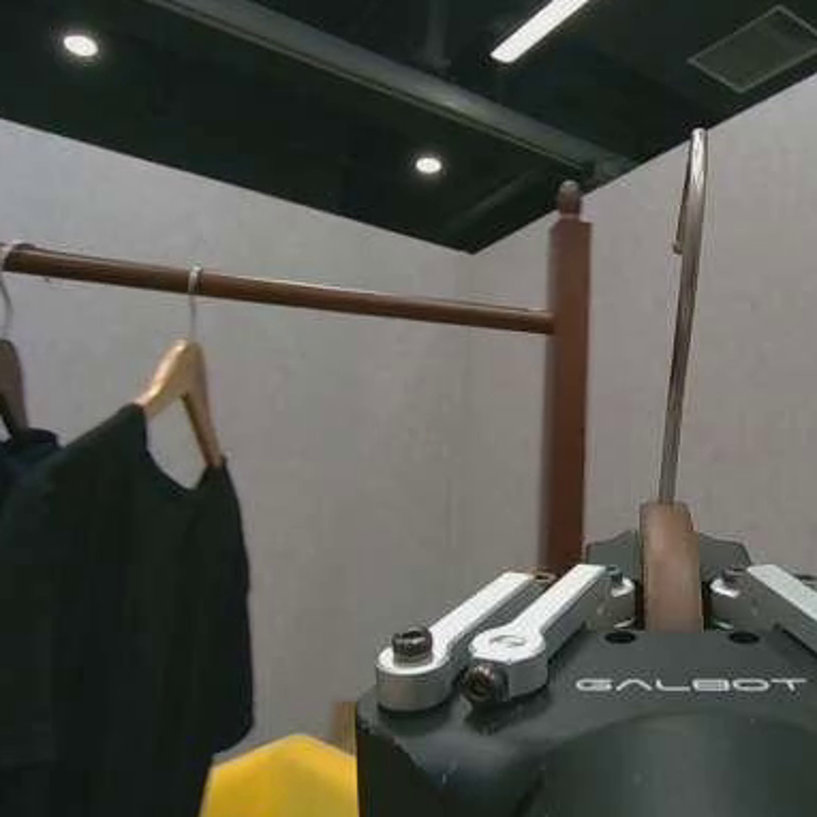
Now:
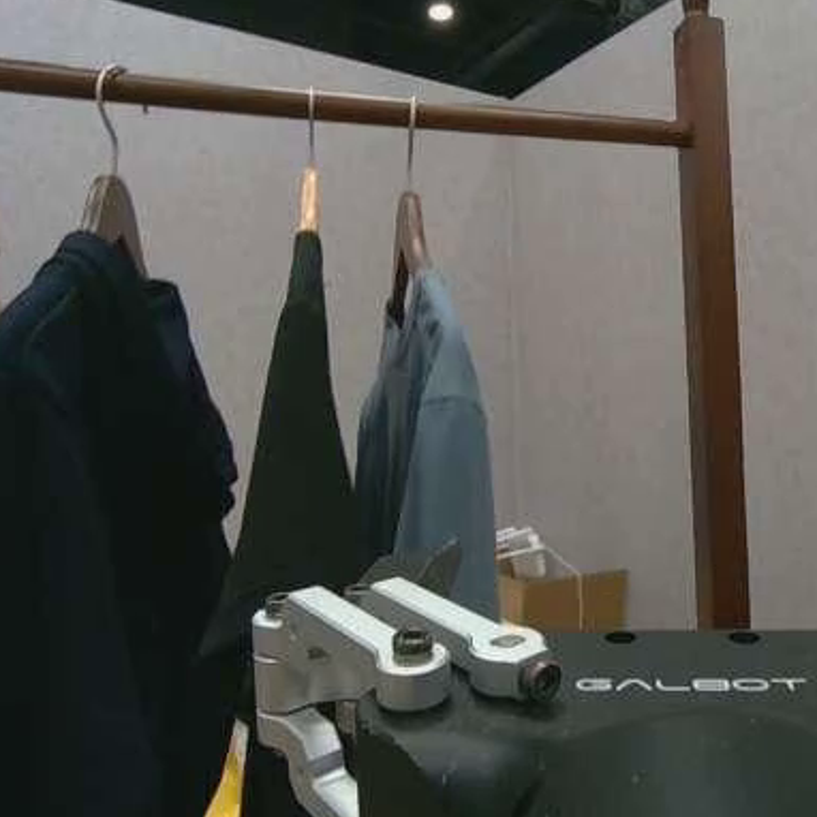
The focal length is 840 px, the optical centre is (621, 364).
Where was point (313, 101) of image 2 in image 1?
[193, 278]
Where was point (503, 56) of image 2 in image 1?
[482, 210]
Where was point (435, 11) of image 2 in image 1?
[423, 165]
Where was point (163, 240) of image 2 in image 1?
[113, 370]
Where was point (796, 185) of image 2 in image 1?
[720, 354]
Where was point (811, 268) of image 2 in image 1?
[730, 434]
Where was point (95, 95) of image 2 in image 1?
out of view
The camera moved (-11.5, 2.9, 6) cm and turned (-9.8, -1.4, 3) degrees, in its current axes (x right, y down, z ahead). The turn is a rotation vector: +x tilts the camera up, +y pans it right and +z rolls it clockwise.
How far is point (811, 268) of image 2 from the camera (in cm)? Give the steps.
In image 1: (730, 434)
Lens distortion: small
Corrected for the turn = (730, 434) rotated by (9.8, 1.4, -3) degrees = (751, 284)
Shift in x = 751 - 811 = -60 px
Pixels from centre = 751 - 621 = 130 px
Depth = (focal length * move right - pixels from centre * move ahead) / shift = (840 * (-11.5) - 130 * 6) / (-60) = (-9660 - 780) / (-60) = -10440 / (-60) = 174.0 cm
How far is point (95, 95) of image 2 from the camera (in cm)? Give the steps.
In image 1: out of view, so can't triangulate
Depth by eye ≈ 62.3 cm
